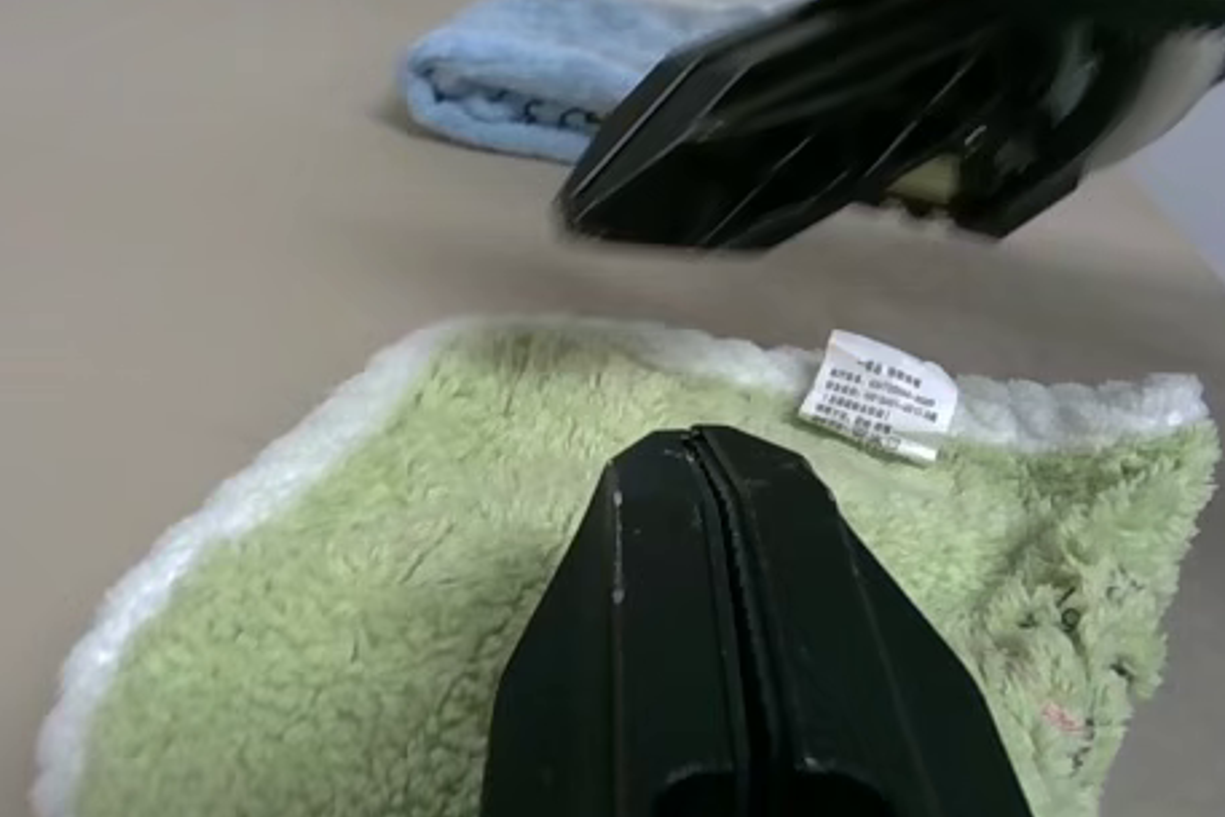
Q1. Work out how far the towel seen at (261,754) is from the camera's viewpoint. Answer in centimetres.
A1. 11.1 centimetres

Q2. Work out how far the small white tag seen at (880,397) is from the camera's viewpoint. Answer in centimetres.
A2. 18.0 centimetres

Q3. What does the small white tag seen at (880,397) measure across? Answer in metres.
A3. 0.023 metres

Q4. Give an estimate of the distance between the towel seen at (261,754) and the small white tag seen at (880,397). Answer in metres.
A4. 0.115 metres

